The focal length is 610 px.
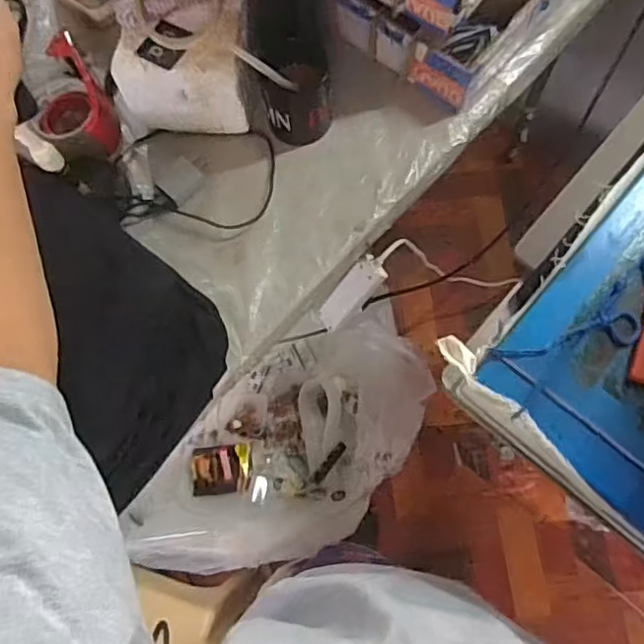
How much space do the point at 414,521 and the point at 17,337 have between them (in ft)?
3.839

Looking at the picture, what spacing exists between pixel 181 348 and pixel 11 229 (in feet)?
0.847

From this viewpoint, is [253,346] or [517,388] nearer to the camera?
[517,388]

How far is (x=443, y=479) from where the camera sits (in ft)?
4.521

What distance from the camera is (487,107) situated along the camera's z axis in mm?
772

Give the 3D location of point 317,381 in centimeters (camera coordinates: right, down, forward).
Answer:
(-0.9, 10.4, 108.7)

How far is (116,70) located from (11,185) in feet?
1.189

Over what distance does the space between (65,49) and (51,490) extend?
0.703 meters

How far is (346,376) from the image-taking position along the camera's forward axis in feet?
3.610

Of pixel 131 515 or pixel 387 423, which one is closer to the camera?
pixel 131 515

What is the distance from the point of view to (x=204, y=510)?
40.09 inches

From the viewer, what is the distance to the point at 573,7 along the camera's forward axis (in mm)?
811

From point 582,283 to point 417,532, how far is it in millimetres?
993

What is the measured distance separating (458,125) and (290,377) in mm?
528

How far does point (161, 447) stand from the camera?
0.601 meters

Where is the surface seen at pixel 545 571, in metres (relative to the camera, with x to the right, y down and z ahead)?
(0.480, 0.534, 1.331)

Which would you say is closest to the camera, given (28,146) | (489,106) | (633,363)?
(633,363)

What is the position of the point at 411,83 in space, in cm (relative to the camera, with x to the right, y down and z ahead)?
(11.6, -30.9, 78.4)

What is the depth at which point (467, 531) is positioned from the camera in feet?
4.461

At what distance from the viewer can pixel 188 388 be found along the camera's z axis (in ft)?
2.029

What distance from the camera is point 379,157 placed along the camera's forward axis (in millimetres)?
754

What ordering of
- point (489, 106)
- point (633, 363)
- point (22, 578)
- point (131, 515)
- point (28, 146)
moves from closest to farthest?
point (22, 578), point (633, 363), point (28, 146), point (489, 106), point (131, 515)

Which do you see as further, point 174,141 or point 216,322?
point 174,141
